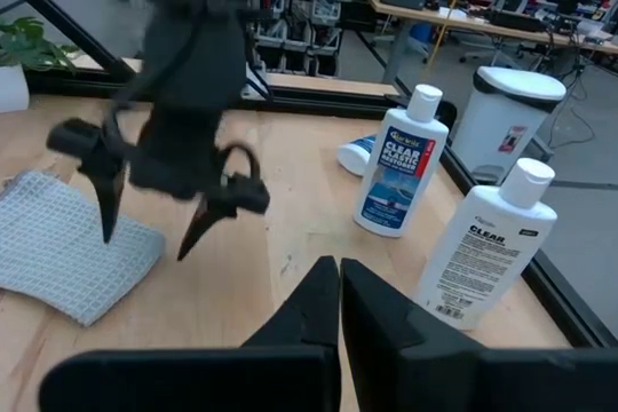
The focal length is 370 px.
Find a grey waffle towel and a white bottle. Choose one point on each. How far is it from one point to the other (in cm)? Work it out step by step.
Grey waffle towel: pixel (24, 245), depth ≈ 34.6 cm
White bottle: pixel (498, 229), depth ≈ 29.1 cm
Difference in the image plane ≈ 41.7 cm
Depth difference = 34.6 − 29.1 = 5.5 cm
Straight-line distance = √(difference in the image plane² + depth difference²) = √(41.7² + 5.5²) = 42.1 cm
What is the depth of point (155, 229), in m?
0.40
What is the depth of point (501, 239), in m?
0.29
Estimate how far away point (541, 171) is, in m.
0.27
